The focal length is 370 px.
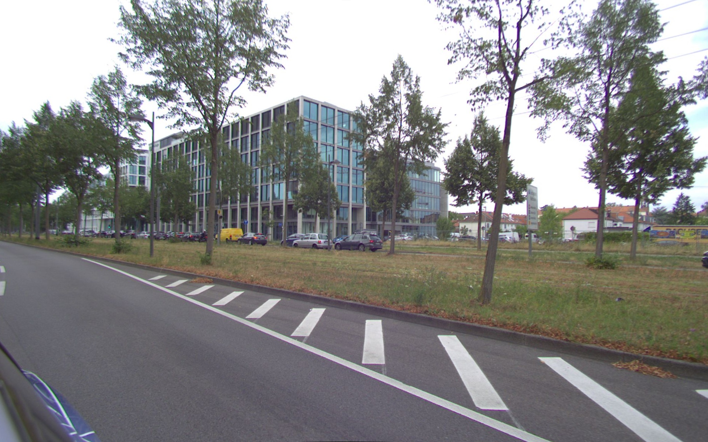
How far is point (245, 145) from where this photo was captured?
240 ft

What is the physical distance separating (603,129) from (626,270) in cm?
534

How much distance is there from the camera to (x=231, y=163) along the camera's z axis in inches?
1357

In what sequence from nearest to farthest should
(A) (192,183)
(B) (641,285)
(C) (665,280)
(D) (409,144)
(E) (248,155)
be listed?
(B) (641,285) < (C) (665,280) < (D) (409,144) < (A) (192,183) < (E) (248,155)

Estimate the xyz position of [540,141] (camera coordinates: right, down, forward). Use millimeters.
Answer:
(8698, -3432, 16681)

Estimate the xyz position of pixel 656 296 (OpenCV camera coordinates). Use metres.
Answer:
(6.25, 1.51, 7.46)

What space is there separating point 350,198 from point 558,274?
59975mm

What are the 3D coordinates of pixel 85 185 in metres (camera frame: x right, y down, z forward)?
(-18.85, -2.37, 26.38)

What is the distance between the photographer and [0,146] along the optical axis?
30744 millimetres

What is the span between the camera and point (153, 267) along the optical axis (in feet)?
42.1

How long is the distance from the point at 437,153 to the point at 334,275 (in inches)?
529

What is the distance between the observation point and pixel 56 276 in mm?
11607

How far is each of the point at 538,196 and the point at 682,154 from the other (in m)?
7.79

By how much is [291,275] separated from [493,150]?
77.4 ft

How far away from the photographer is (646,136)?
2212 centimetres

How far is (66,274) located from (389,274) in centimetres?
1077

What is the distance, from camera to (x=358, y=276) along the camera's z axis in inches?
402

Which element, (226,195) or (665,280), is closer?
(665,280)

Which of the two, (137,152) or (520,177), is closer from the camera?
(137,152)

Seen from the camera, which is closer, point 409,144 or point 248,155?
point 409,144

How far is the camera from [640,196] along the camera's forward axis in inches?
913

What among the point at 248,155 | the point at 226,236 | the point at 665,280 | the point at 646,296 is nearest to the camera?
the point at 646,296

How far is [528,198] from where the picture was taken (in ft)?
79.7
